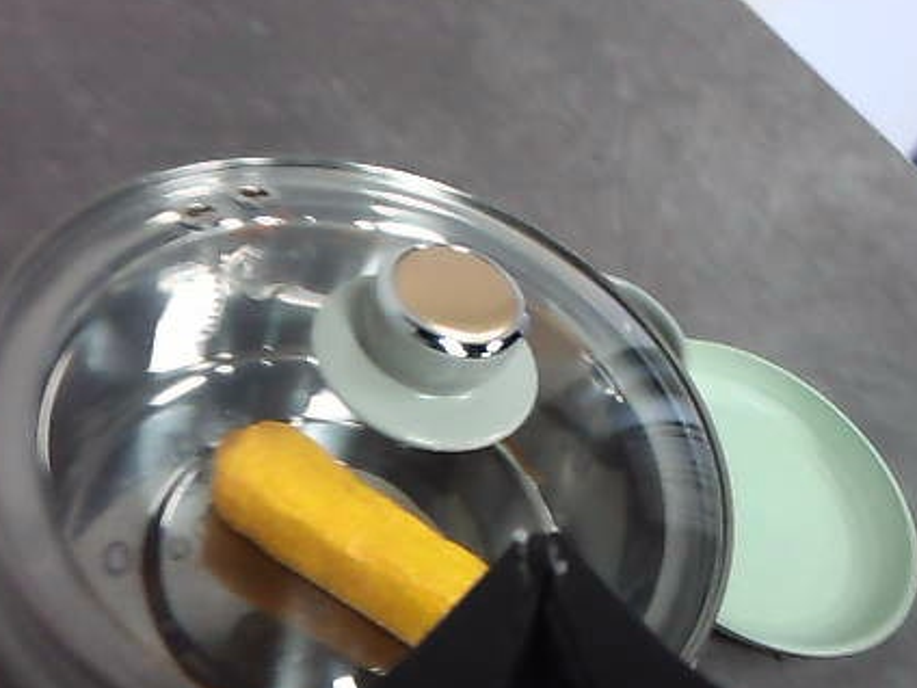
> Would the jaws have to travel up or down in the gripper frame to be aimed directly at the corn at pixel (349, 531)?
Move the gripper down.
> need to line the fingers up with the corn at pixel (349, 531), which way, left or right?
Left, as far as I can tell.
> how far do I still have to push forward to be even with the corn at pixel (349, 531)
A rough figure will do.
That'd be 7 in.
